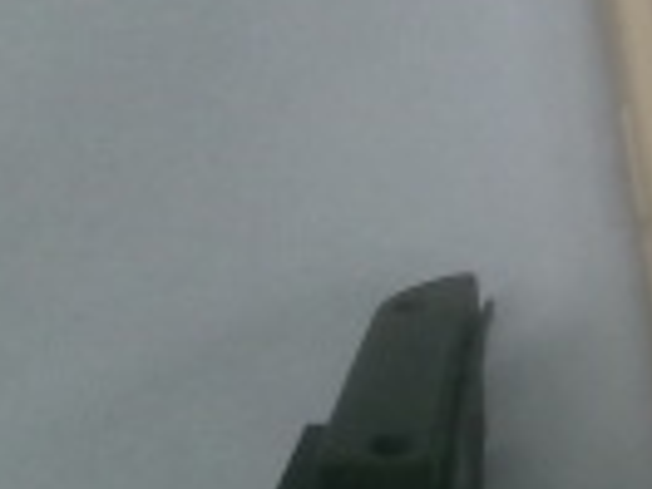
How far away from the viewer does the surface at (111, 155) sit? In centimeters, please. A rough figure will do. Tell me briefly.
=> From the viewpoint of this photo, the surface at (111, 155) is 12 centimeters away.
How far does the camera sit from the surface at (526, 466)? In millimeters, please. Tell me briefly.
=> The surface at (526, 466) is at a depth of 109 millimeters.
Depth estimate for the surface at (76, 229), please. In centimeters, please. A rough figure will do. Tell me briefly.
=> The surface at (76, 229) appears at a camera distance of 12 centimeters.
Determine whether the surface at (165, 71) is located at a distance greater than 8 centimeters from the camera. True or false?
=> True.
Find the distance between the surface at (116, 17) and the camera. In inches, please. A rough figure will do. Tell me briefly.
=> The surface at (116, 17) sits 5 inches from the camera.
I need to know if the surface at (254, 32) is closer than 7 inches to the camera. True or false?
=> True.
